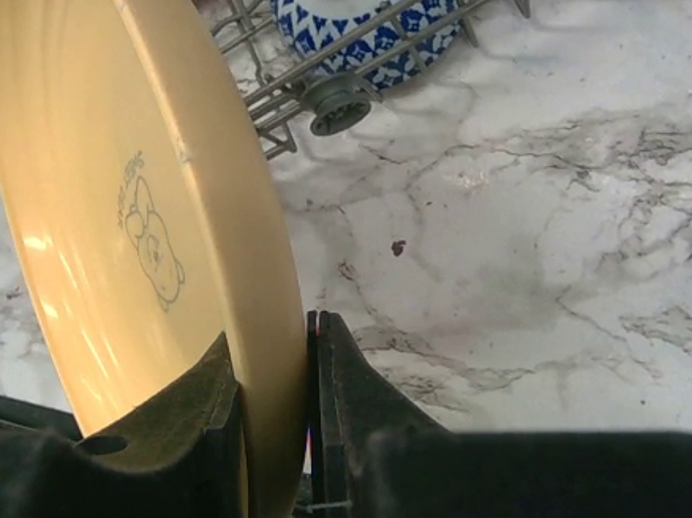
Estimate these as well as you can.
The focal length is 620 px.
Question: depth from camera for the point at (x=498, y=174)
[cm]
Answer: 34.0 cm

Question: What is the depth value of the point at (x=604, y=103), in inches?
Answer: 12.7 in

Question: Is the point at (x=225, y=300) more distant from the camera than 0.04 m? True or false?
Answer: True

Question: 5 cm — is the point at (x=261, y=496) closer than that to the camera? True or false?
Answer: False

